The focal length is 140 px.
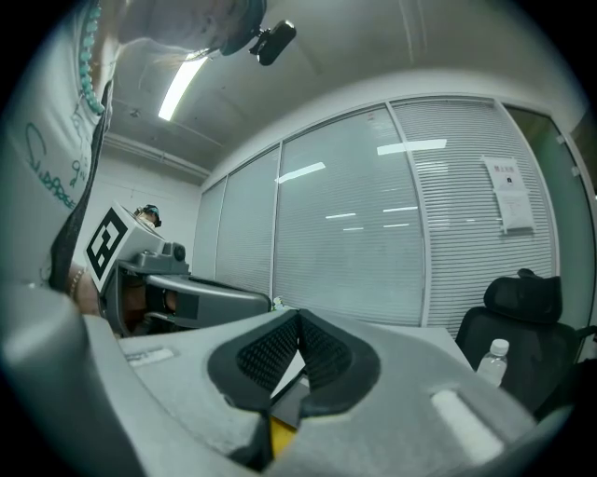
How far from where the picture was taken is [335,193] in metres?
1.014

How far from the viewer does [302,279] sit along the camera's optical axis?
3.452 ft

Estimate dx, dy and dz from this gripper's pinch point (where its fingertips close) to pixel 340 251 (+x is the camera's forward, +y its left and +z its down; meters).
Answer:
(0.828, -0.275, 0.032)

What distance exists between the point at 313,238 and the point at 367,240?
15.32 inches

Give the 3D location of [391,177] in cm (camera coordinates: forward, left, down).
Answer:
(80.5, -60.7, -41.0)

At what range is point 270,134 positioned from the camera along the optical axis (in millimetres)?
1583

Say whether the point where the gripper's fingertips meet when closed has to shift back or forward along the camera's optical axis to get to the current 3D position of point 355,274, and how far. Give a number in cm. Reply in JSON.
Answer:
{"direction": "forward", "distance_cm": 74.7}

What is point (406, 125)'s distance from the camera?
29.65 inches

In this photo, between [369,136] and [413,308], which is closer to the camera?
[413,308]

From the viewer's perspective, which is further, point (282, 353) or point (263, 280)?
point (263, 280)

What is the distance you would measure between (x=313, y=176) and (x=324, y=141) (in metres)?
0.385

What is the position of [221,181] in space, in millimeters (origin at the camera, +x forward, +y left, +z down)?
(2163, 1368, -998)

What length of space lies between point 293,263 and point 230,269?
3.059 feet

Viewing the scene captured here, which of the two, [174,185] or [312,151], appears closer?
[312,151]

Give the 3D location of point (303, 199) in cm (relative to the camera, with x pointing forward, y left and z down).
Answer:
(116.0, -2.7, -32.7)

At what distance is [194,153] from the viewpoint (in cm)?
249.1

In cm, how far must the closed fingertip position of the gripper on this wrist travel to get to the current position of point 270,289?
118.3

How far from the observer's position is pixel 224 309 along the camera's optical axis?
0.102 meters

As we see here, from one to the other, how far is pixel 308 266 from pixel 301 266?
5.8cm

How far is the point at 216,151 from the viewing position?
8.467 ft

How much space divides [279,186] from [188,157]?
2888 mm

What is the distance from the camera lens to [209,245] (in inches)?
79.70

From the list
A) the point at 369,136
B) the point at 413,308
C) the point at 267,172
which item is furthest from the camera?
the point at 267,172

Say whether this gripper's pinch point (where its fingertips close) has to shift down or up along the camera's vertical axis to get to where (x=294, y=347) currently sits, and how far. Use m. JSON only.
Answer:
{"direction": "down", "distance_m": 0.034}

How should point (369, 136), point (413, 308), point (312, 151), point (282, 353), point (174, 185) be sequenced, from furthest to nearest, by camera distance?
point (174, 185) → point (312, 151) → point (369, 136) → point (413, 308) → point (282, 353)

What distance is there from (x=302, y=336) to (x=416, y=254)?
88.6 cm

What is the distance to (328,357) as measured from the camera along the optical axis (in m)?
0.069
